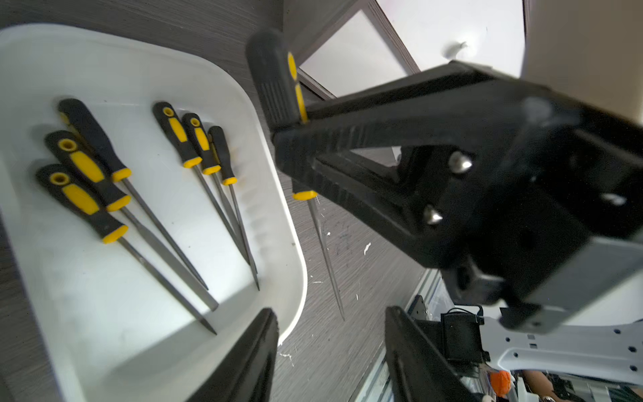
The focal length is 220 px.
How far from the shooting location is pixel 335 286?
0.341 metres

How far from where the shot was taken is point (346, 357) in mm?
336

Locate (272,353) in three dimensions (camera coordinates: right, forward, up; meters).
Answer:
(-0.022, 0.088, -0.059)

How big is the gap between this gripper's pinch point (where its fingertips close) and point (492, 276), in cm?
6.3

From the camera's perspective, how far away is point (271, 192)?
22.9 cm

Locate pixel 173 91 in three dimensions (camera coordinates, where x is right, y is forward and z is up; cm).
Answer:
(-14.6, 21.1, 9.0)

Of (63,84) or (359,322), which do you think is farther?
(359,322)

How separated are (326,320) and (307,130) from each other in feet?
1.021

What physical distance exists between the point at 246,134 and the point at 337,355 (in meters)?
0.307

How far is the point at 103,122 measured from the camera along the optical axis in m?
0.184

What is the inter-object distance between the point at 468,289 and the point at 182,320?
0.729 feet

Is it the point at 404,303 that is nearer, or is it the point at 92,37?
the point at 92,37

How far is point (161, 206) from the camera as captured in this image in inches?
7.95

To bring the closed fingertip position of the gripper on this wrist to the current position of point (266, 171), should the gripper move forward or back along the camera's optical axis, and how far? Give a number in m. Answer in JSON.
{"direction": "forward", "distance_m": 0.130}

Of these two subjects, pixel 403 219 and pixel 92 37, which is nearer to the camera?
pixel 403 219

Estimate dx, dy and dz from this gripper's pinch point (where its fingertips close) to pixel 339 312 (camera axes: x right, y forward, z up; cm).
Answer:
(1.9, 25.4, -12.2)

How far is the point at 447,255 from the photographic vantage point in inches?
3.25

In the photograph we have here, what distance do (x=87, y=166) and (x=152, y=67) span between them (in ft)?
0.284

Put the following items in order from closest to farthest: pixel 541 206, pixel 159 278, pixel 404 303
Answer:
pixel 541 206
pixel 159 278
pixel 404 303

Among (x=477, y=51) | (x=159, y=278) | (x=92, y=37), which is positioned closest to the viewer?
(x=92, y=37)

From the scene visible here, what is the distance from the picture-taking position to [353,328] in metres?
0.363

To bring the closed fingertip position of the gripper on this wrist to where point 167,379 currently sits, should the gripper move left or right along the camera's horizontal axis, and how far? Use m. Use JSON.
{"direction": "left", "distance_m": 0.121}

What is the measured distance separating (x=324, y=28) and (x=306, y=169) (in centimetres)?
31.0

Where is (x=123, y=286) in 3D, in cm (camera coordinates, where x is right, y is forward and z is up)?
(-15.6, 17.0, -6.6)

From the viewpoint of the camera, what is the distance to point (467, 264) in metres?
0.076

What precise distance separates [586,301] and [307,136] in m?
0.092

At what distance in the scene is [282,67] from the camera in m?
0.080
